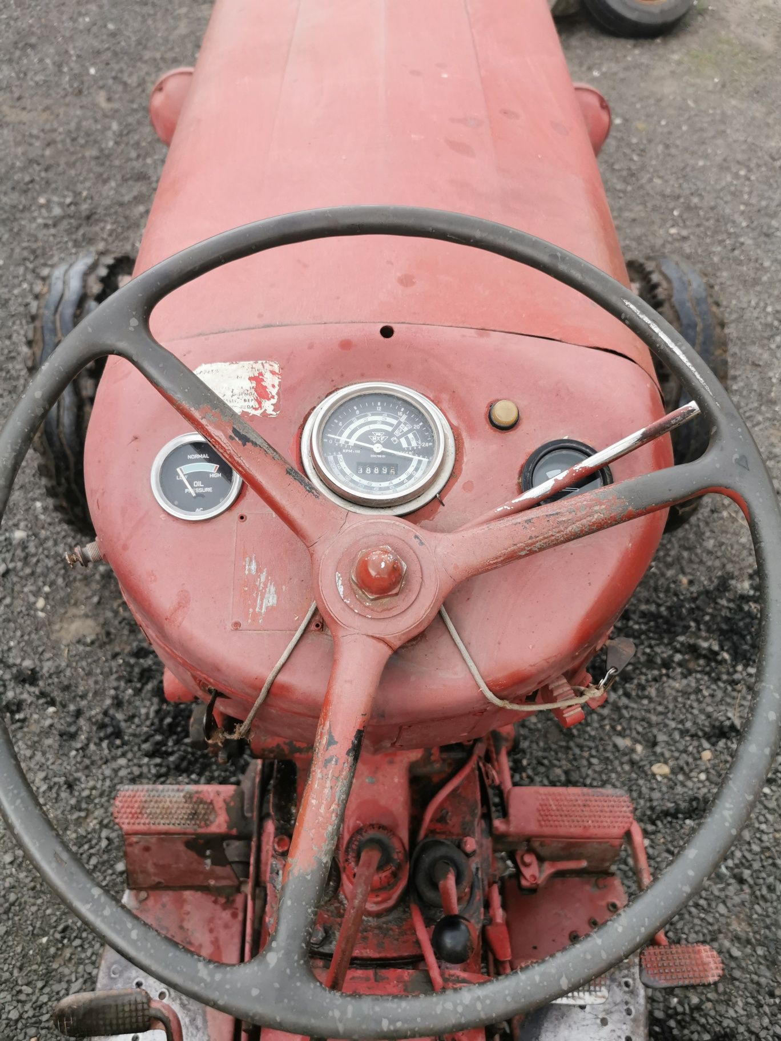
Of the gauge chrome bezel at (x=380, y=500) and the steering wheel spoke at (x=327, y=790), the camera is closer to the steering wheel spoke.
Between the gauge glass at (x=379, y=444) and pixel (x=445, y=801), the one lying at greater depth is pixel (x=445, y=801).
Pixel (x=260, y=571) lies at roughly 87 centimetres from the camera.
The distance between the lens and pixel (x=433, y=710) is 84 centimetres.
Looking through the camera, pixel (x=425, y=315) is about 95 centimetres away.
